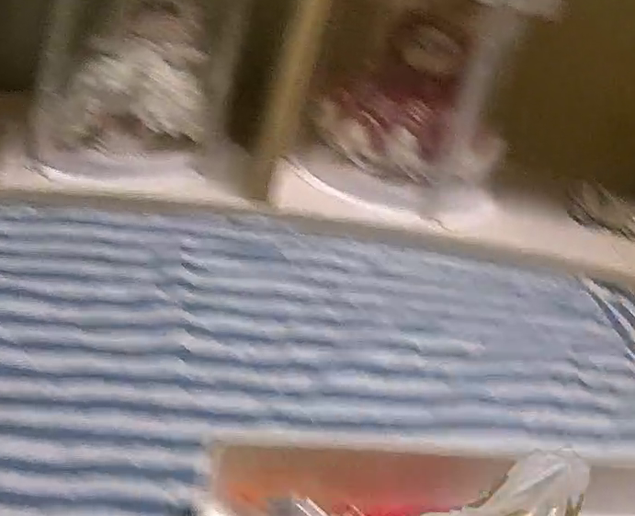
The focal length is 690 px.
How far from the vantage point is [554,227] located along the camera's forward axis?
0.645 meters

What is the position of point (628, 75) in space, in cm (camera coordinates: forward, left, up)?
(75.9, -35.8, 24.1)

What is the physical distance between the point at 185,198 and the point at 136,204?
0.124 feet

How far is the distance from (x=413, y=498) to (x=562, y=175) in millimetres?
567

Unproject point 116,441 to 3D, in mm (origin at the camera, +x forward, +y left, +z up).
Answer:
(335, 105, -88)

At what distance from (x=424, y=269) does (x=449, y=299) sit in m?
0.039

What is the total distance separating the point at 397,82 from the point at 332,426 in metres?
0.341

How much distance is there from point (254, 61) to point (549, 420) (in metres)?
0.375

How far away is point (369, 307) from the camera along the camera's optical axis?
0.472 meters

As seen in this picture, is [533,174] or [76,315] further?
[533,174]

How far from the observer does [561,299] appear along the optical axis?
0.544 m

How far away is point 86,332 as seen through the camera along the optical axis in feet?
1.289

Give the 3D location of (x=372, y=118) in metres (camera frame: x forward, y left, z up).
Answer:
(0.583, -0.043, 0.121)

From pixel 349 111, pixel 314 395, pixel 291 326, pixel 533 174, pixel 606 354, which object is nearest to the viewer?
pixel 314 395

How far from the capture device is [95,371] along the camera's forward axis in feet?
1.215

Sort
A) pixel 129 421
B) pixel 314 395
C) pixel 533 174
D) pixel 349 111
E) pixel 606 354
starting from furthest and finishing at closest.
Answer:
1. pixel 533 174
2. pixel 349 111
3. pixel 606 354
4. pixel 314 395
5. pixel 129 421

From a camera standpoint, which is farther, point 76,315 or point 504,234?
point 504,234

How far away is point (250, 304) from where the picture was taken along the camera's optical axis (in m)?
0.444

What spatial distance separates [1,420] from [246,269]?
0.202 m

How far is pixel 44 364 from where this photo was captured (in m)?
0.367

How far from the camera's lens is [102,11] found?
50.1 cm

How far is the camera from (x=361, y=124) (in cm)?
58.3

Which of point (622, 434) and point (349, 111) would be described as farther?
point (349, 111)
